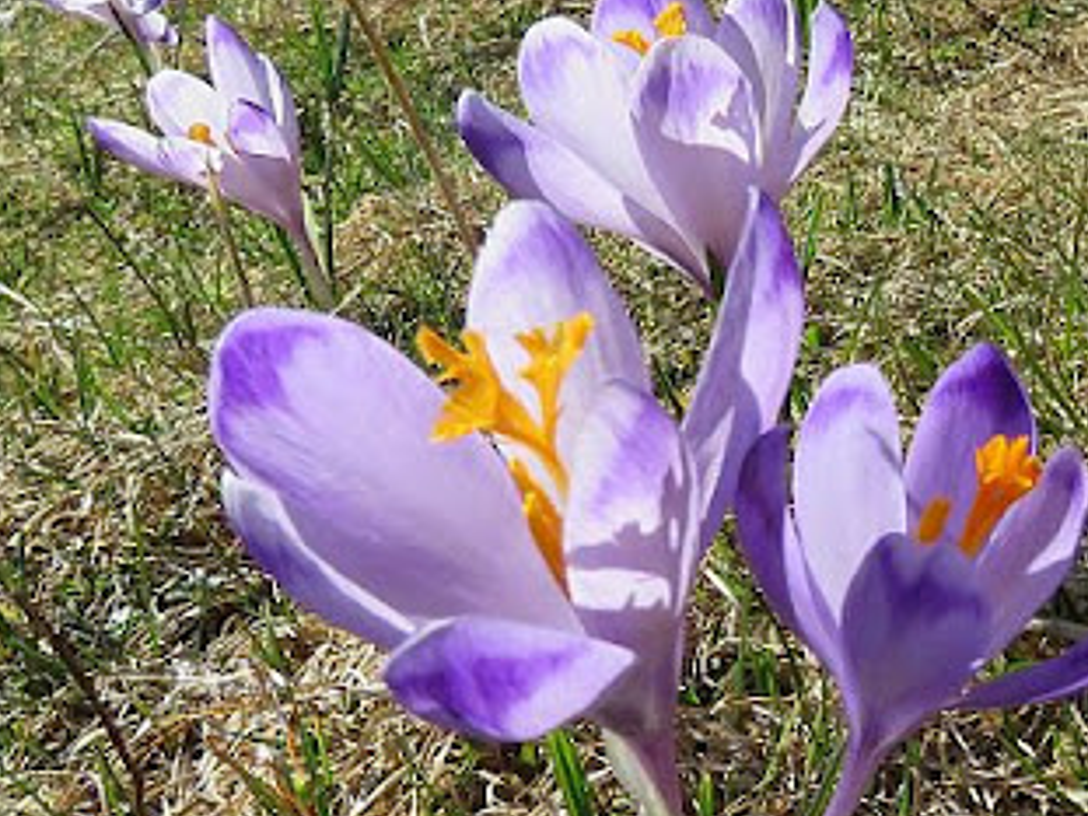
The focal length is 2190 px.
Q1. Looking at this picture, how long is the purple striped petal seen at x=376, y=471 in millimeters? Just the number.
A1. 49

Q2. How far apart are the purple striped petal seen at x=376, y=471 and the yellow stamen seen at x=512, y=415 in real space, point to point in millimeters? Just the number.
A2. 16

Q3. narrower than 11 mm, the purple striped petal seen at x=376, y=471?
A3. no

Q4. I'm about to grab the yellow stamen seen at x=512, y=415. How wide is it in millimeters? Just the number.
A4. 15

